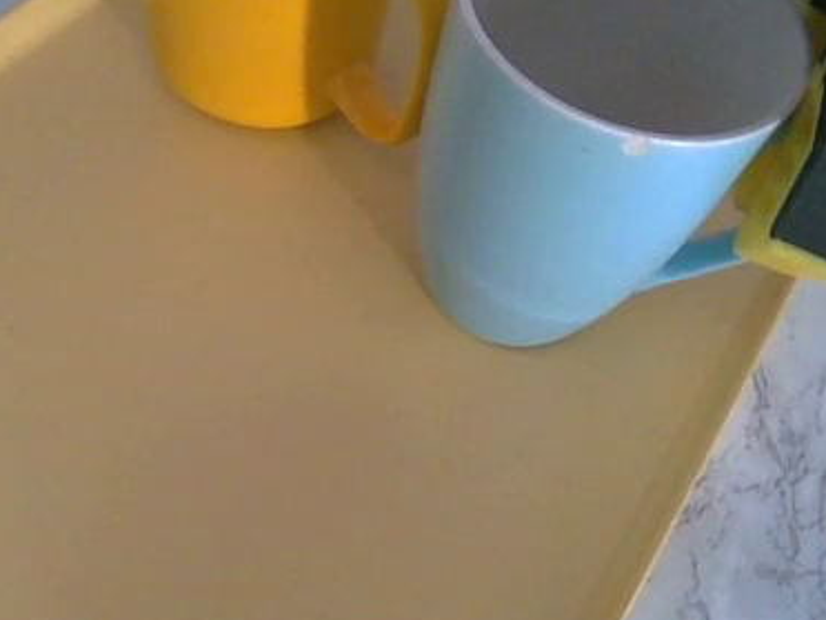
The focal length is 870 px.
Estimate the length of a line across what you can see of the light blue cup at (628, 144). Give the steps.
True span ≈ 7.5 cm
Edges: (430, 96), (740, 172)
Span in pixels = √((740 − 430)² + (172 − 96)²) = 319 px
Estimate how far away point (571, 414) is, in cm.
26.3
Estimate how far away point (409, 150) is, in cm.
30.3
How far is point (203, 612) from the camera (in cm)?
22.3
